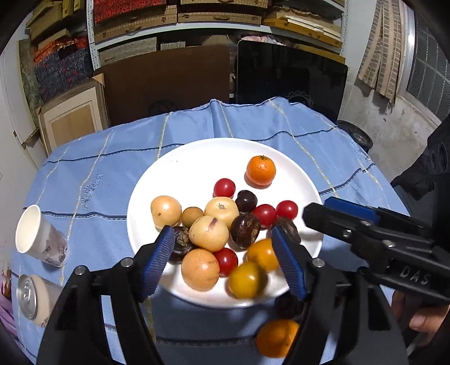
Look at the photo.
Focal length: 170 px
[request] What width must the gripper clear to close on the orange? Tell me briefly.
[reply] About 4.4 centimetres, judging by the image.
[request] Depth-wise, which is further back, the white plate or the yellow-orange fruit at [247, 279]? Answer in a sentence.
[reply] The white plate is farther.
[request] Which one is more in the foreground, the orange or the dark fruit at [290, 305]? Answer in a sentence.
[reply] That's the dark fruit.
